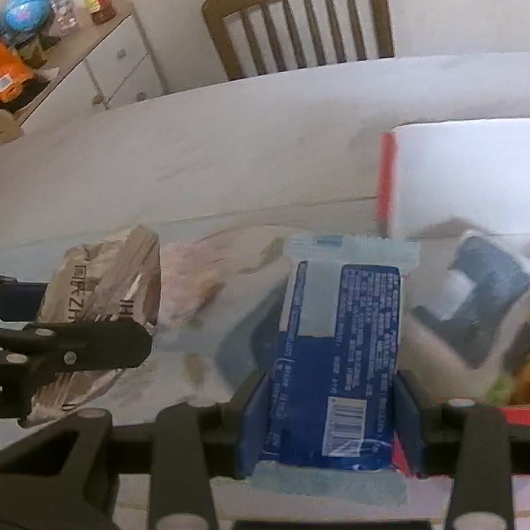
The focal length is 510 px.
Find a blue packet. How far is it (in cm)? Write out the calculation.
Pixel: (331, 414)
Opposite edges: (278, 345), (396, 358)
Size in the image = sqrt((396 - 278)**2 + (358 - 345)**2) = 119 px
Physical size ~ 3.5 cm
Depth = focal length * physical size / size in the image = 510 * 3.5 / 119 = 15.0 cm
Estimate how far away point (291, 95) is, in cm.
63.8
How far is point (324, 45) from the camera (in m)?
1.265
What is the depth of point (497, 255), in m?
0.315
